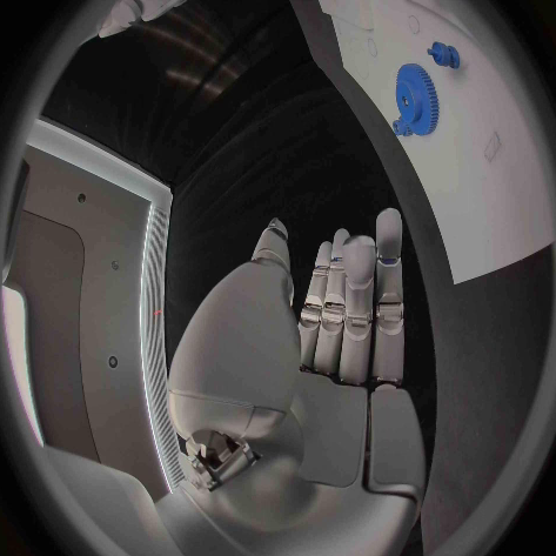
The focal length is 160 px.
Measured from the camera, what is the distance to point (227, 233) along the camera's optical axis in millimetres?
685

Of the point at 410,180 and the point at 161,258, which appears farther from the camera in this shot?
the point at 161,258

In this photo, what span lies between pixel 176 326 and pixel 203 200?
706mm

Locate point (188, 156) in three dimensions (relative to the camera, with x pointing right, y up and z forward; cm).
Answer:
(-75.6, 81.4, 106.6)

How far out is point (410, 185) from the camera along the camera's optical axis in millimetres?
180

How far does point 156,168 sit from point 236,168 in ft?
3.362

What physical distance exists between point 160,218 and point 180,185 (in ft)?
0.993

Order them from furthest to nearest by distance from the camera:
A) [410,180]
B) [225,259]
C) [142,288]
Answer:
[142,288] → [225,259] → [410,180]

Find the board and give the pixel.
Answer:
[491,195]

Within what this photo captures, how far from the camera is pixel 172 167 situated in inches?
43.84

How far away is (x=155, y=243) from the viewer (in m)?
1.134

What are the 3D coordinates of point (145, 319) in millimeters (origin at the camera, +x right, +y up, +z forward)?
(-1072, -266, 999)

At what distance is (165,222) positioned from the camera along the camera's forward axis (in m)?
1.218

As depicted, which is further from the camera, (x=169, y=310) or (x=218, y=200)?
(x=169, y=310)

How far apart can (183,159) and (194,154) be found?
0.365 ft

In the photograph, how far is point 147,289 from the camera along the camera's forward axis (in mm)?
1044

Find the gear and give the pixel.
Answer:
[412, 98]

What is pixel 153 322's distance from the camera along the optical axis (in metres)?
1.050

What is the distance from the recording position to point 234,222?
2.171 feet
